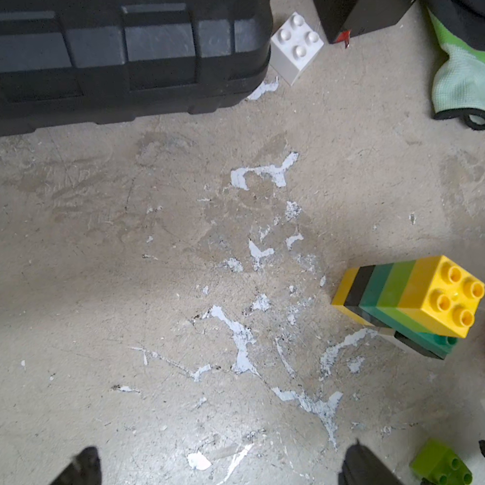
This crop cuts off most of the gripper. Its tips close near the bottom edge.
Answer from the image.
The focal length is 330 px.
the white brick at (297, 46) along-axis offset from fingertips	24 cm.
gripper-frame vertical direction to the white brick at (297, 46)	Up.
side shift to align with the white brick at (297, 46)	5 cm right.
